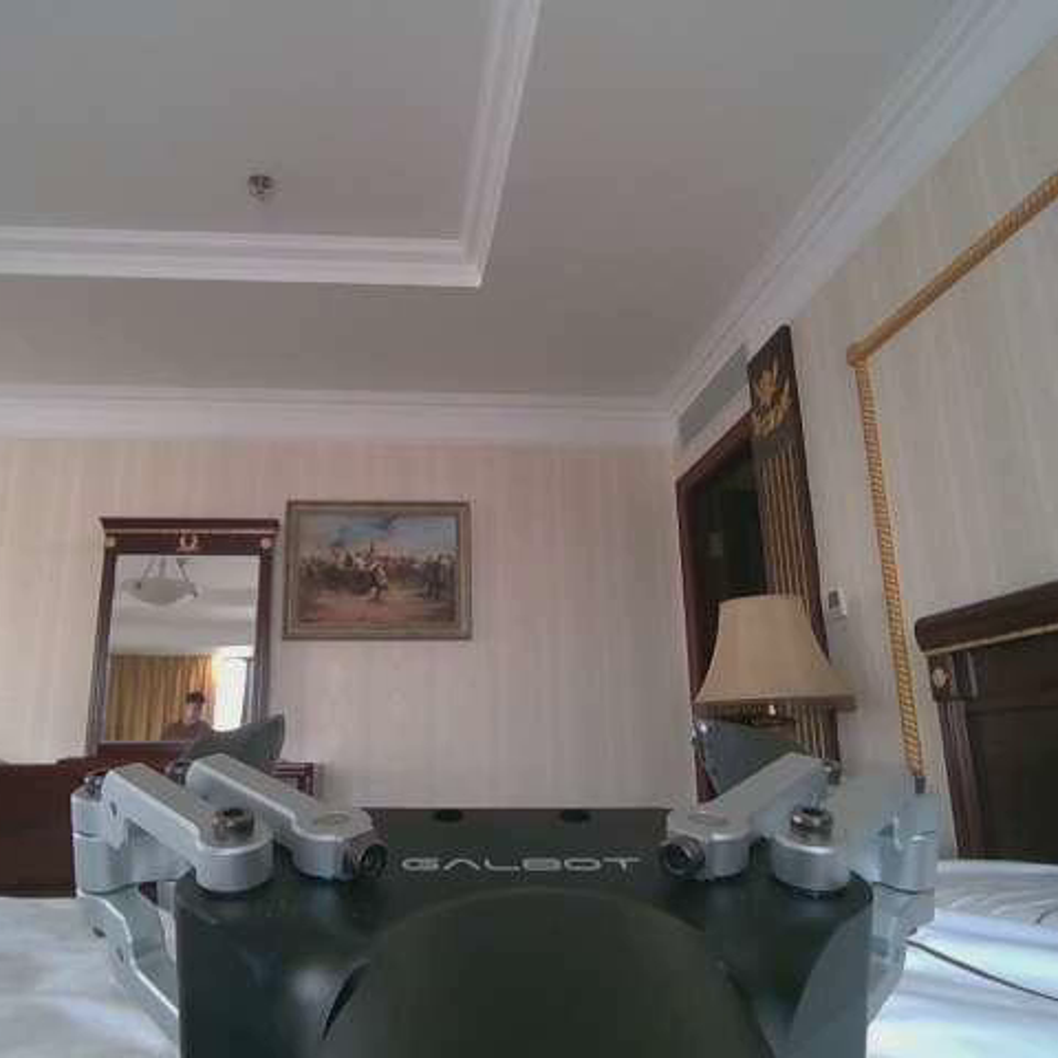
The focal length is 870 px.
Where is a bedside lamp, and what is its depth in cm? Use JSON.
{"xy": [770, 660], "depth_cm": 233.5}
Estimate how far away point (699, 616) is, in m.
3.576
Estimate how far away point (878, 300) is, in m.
2.303
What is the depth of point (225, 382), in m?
3.712
